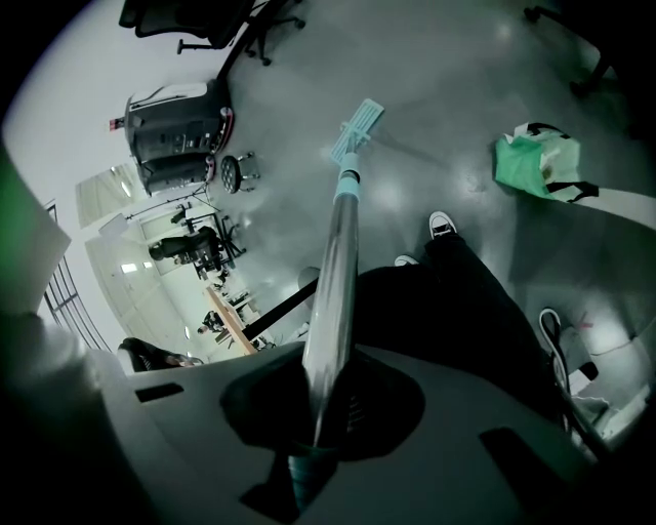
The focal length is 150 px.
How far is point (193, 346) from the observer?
444.1cm

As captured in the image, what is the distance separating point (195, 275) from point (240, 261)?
3741mm

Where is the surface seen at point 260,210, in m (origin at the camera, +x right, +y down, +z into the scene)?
(-0.653, -0.510, 1.404)

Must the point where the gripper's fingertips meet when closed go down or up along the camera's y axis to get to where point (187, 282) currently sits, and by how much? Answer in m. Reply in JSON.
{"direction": "down", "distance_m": 0.620}

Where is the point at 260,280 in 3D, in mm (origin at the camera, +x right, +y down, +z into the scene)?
(-990, 260, 2184)

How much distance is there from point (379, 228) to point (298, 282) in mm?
971

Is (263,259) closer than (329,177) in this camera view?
No

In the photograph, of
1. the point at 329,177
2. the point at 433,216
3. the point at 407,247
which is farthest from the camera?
the point at 329,177

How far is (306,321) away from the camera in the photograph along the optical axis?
175.2 cm

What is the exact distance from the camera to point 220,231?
247.9 cm

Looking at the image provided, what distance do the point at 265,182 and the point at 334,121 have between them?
77.4cm

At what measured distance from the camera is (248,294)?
3.06 meters

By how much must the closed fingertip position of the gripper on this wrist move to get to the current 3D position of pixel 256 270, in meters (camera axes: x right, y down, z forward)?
(-1.011, 0.052, 2.003)

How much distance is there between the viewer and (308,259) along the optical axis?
126.4cm

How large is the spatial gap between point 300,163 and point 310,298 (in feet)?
3.77

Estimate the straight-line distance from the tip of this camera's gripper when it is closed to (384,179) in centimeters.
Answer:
75.6

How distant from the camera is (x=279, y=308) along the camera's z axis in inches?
37.62

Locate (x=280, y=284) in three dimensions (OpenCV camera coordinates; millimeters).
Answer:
(-563, 258, 1789)

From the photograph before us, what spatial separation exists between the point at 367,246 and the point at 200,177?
2.56 metres

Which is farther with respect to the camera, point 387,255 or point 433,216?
point 387,255

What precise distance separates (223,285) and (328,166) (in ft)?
16.77

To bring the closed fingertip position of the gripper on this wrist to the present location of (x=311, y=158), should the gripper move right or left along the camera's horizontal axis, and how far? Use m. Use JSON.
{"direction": "left", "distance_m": 0.094}

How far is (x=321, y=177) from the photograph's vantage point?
856mm

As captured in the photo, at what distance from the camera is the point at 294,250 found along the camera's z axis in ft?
4.34

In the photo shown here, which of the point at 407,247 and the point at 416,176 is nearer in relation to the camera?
the point at 416,176

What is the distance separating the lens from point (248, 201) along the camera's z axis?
1486 mm

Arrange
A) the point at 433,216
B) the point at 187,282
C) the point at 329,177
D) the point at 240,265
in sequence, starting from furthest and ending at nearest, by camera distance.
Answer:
the point at 187,282, the point at 240,265, the point at 329,177, the point at 433,216
